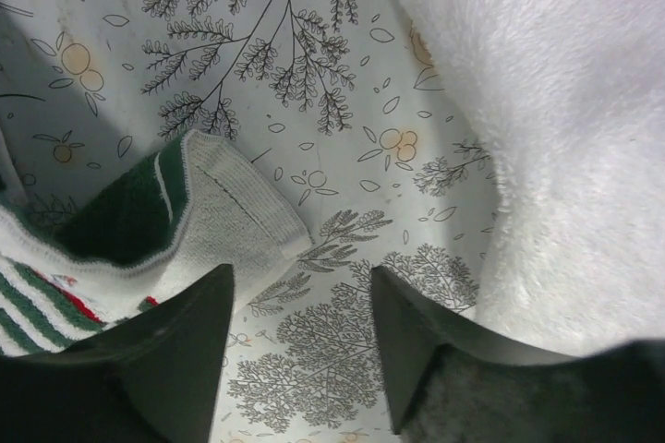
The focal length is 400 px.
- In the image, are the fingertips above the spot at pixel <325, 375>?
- yes
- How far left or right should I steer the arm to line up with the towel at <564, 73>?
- 66 mm to the right
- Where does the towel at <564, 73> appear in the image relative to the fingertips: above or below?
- above
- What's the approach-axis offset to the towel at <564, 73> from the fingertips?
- 11 mm
